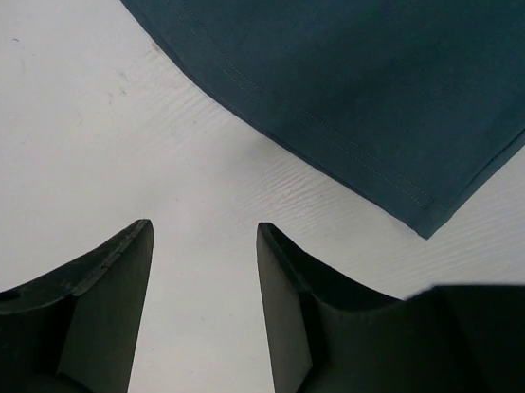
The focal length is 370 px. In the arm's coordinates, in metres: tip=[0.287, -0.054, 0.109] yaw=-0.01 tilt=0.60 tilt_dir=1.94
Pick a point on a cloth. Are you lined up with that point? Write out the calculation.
Cloth: pixel (378, 63)
Spot straight below the gripper: (247, 165)
Gap right in the picture ≈ 0.070 m
Gap up in the picture ≈ 0.064 m
Picture right, in the arm's axes = (cos(yaw), sin(yaw)) = (cos(-0.01), sin(-0.01)) = (1.000, -0.010)
Picture up, in the arm's axes = (-sin(yaw), cos(yaw)) = (0.010, 1.000)
Move = gap right × picture right + gap up × picture up = 0.070 × (1.000, -0.010) + 0.064 × (0.010, 1.000) = (0.071, 0.063) m
New position = tip + move = (0.287, -0.054) + (0.071, 0.063) = (0.358, 0.009) m
Distance to move = √(0.071² + 0.063²) = 0.095 m
Lined up (within 0.02 m)? 0.095 ≥ 0.02, so no
